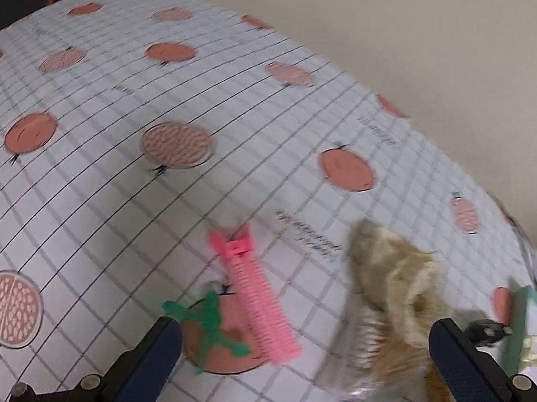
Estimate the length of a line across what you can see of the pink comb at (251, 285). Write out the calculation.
Physical size ≈ 9.4 cm
Endpoints: (231, 238), (284, 363)
Size in the image = √((284 - 231)² + (363 - 238)²) = 136 px
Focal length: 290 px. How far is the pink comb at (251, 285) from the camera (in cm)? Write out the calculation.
Distance from the camera = focal length · physical size / size in the image = 290 · 9.4 / 136 = 20.0 cm
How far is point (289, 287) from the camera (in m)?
0.230
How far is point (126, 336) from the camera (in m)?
0.165
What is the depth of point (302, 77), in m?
0.377
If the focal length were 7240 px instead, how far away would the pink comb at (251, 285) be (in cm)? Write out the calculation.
Distance from the camera = focal length · physical size / size in the image = 7240 · 9.4 / 136 = 500.4 cm
